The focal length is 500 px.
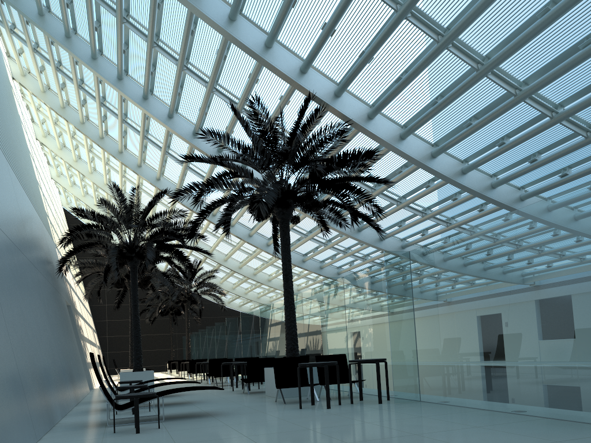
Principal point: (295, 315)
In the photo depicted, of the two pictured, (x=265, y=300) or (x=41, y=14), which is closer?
(x=41, y=14)

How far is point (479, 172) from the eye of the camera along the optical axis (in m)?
13.3

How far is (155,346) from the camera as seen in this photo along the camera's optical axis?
39911 mm

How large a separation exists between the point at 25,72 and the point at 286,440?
2235cm

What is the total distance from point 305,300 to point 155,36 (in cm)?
836

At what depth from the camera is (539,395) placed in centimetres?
623

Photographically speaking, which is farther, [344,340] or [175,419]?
[344,340]

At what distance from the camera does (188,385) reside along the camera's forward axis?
18.0m

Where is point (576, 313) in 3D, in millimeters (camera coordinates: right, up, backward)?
(3180, 18, -5687)

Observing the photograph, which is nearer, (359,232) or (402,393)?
(402,393)

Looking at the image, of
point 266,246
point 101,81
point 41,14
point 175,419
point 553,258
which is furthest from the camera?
point 266,246

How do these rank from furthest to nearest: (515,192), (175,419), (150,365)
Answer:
(150,365) → (515,192) → (175,419)

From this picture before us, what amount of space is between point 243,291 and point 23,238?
25.3 m

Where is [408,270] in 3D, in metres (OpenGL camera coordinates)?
(1.99, 0.79, -8.89)

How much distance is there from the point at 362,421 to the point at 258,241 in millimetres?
17944

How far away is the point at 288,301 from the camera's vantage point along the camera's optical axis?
1164cm

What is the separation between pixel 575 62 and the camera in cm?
868

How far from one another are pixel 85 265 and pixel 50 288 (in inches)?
299

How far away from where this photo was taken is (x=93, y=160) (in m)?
26.2

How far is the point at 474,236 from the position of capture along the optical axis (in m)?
7.28

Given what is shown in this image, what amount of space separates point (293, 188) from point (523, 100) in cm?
501

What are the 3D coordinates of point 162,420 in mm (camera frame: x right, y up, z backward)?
(-2084, -1657, -7883)

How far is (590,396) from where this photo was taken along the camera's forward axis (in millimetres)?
5549
